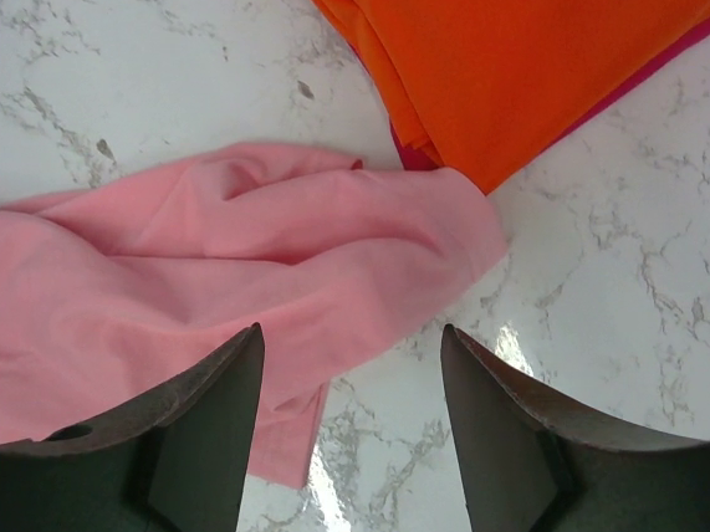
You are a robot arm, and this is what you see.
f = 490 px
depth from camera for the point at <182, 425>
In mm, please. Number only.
82

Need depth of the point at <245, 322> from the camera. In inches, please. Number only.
9.3

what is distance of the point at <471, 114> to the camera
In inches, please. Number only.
8.2

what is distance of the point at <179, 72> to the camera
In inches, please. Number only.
11.3

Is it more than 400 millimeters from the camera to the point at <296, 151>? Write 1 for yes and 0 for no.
0

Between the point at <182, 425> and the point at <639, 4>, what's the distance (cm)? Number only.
21.9

